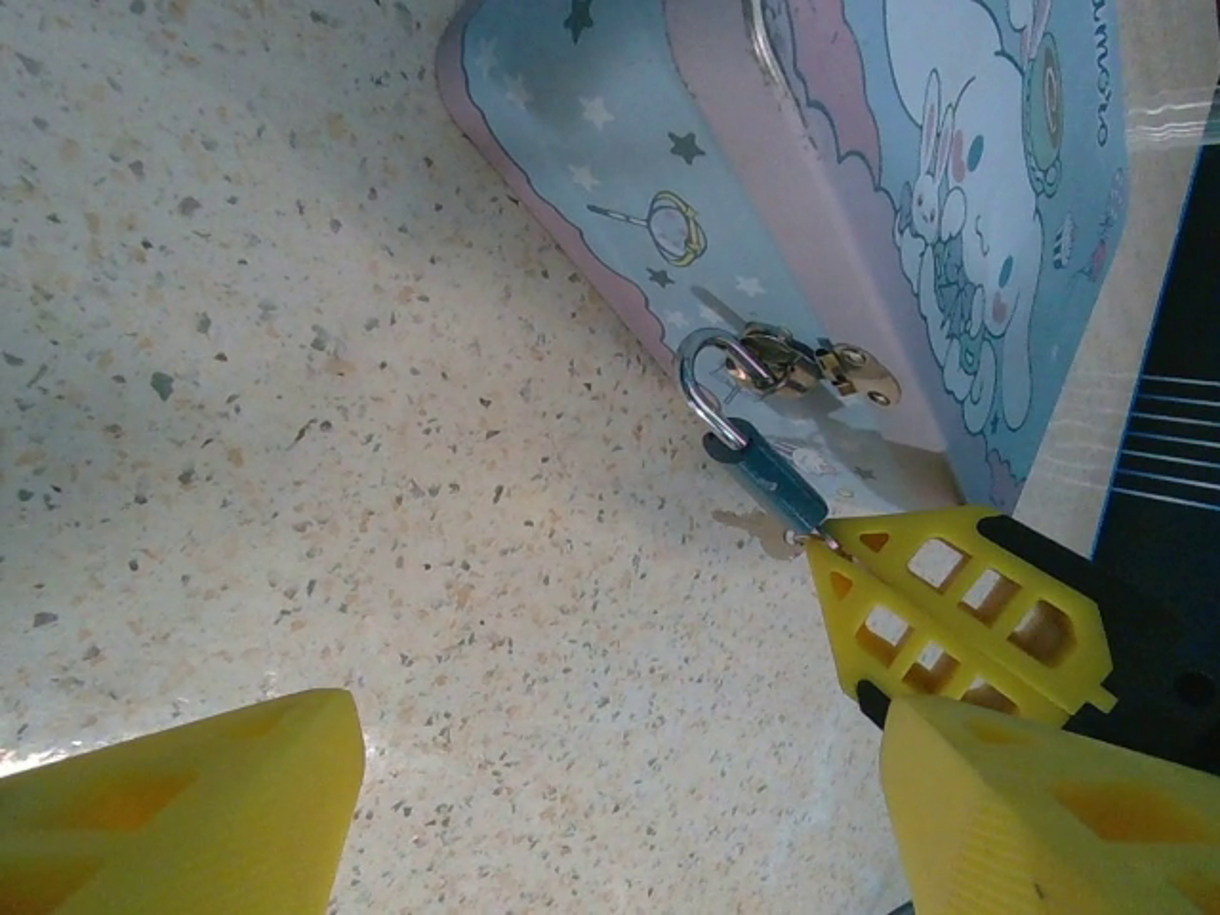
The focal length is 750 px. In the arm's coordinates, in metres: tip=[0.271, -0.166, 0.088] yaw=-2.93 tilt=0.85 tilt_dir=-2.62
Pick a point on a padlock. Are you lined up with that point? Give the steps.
Padlock: at (734, 443)
Spot straight below the gripper: (332, 567)
Gap right in the picture ~ 0.066 m
Gap up in the picture ~ 0.022 m
Picture right, in the arm's axes = (cos(yaw), sin(yaw)) = (cos(-2.93), sin(-2.93)) = (-0.978, -0.210)
Picture up, in the arm's axes = (-sin(yaw), cos(yaw)) = (0.210, -0.978)
Move = gap right * picture right + gap up * picture up = 0.066 * (-0.978, -0.210) + 0.022 * (0.210, -0.978) = (-0.060, -0.035) m
New position = tip + move = (0.271, -0.166) + (-0.060, -0.035) = (0.211, -0.201) m
Length of the move = sqrt((-0.060)**2 + (-0.035)**2) = 0.069 m
Lined up (within 0.02 m)? 0.069 >= 0.02, so no
